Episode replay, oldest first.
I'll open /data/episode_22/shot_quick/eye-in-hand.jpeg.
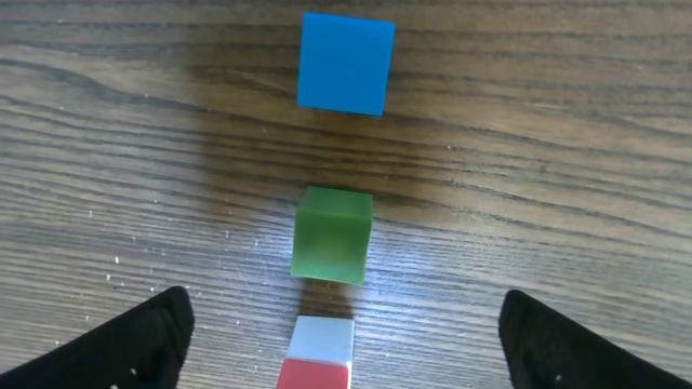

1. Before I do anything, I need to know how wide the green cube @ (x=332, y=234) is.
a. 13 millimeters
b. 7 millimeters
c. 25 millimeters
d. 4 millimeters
c
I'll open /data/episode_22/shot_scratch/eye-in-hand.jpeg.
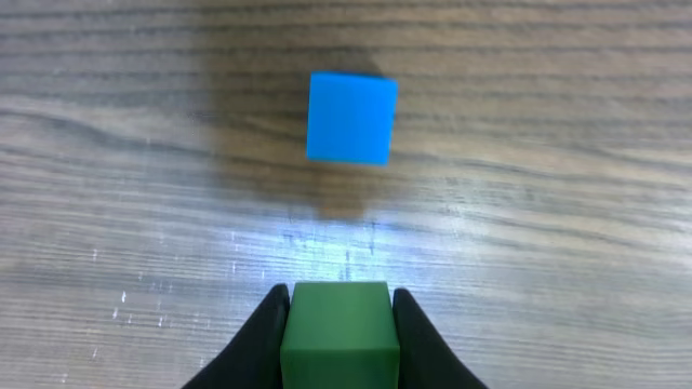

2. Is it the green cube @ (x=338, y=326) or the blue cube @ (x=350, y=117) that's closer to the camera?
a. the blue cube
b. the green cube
b
